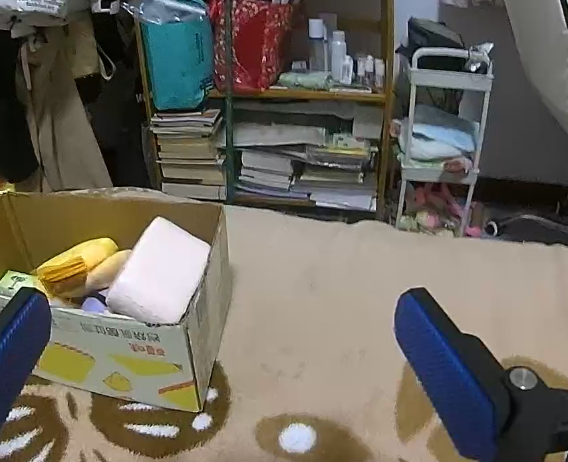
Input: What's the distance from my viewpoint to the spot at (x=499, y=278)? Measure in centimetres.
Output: About 43.3 centimetres
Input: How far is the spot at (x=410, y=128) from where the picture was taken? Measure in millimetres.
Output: About 889 millimetres
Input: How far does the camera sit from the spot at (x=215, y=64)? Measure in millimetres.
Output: About 1012 millimetres
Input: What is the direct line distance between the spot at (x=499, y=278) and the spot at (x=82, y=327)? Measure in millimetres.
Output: About 426 millimetres
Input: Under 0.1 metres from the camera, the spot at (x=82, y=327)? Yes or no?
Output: No
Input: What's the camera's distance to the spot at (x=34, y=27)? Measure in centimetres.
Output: About 82.4 centimetres
